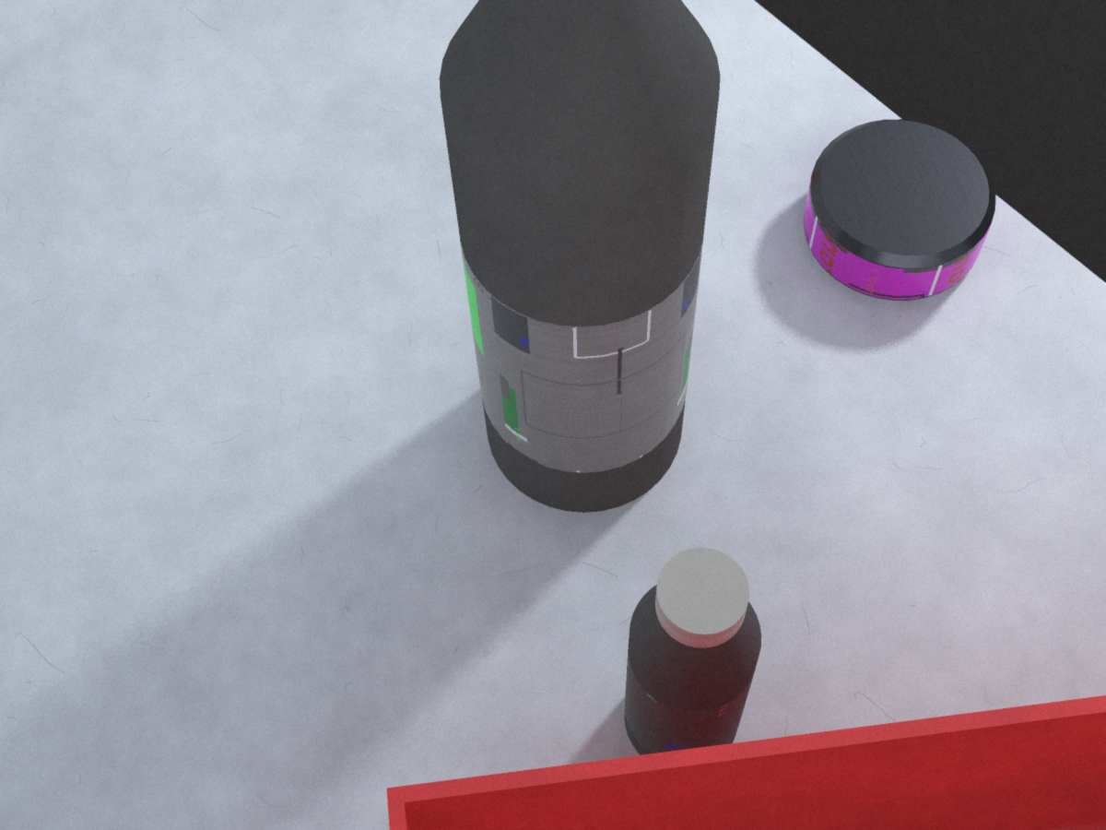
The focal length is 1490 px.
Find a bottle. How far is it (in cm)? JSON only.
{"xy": [690, 655], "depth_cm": 49.5}
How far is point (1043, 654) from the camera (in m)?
0.616
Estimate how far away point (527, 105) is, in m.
0.435
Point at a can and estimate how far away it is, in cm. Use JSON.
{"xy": [898, 209], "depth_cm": 68.0}
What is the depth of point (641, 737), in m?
0.577
